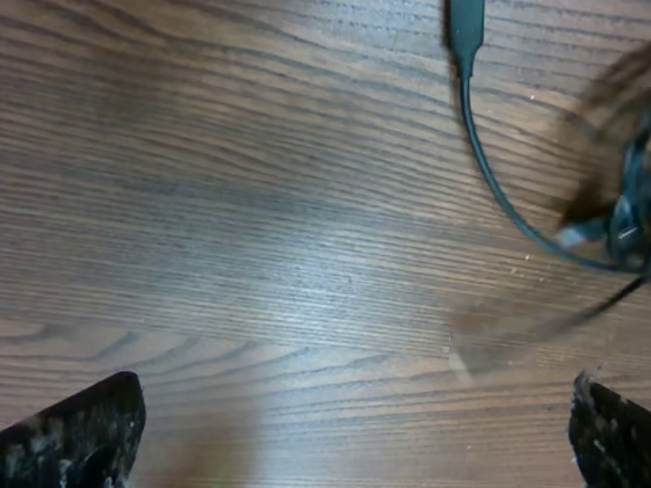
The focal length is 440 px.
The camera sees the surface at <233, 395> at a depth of 10.6 in.
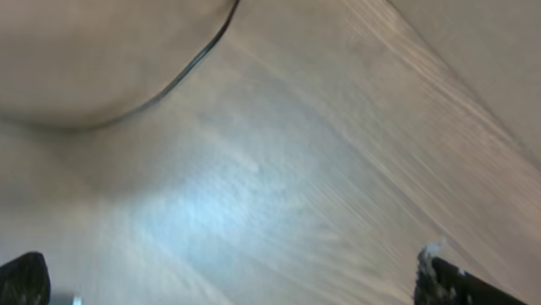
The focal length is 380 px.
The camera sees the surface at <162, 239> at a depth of 14.0 in.
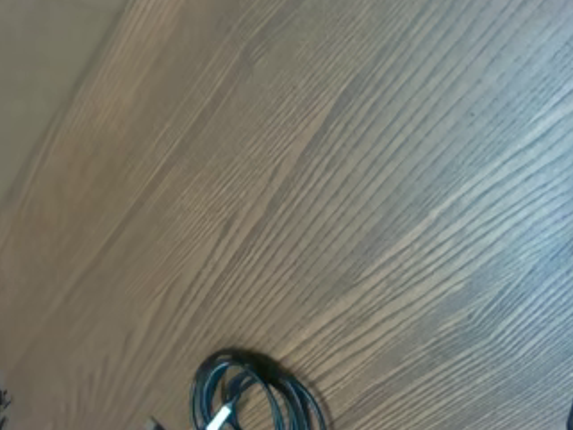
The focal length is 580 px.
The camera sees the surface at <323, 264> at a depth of 19.1 in.
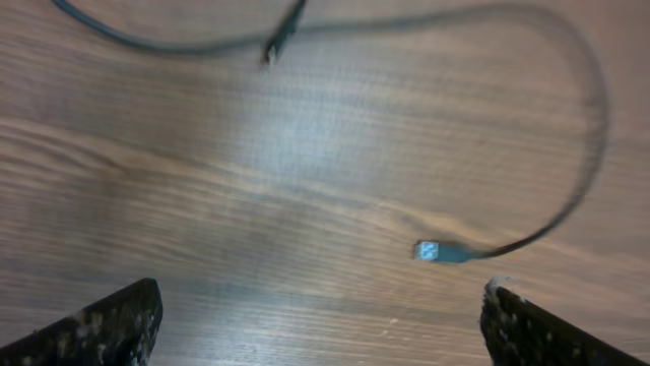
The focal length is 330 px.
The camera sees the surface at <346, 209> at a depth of 8.7 in.
